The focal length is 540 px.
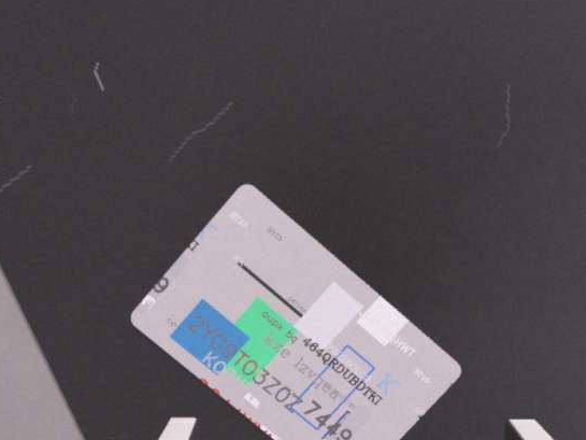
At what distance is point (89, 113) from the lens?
15.2 cm

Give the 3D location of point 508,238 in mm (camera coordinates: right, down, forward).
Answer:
(62, 5, 156)

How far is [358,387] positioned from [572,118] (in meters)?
0.099

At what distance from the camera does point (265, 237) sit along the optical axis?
0.509 feet

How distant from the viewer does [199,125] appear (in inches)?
6.01

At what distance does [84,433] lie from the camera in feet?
0.533

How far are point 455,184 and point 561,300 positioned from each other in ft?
0.155

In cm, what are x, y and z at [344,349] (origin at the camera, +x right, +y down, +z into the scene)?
(1.5, 3.8, 15.9)

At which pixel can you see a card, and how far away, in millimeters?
(295, 340), 158 millimeters

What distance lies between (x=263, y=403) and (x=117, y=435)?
46 millimetres

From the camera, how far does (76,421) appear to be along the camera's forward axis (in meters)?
0.162

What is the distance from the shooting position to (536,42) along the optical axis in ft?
0.493

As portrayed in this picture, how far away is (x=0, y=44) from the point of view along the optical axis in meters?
0.150

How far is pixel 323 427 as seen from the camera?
0.530 feet

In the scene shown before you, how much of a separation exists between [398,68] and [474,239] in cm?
5.3
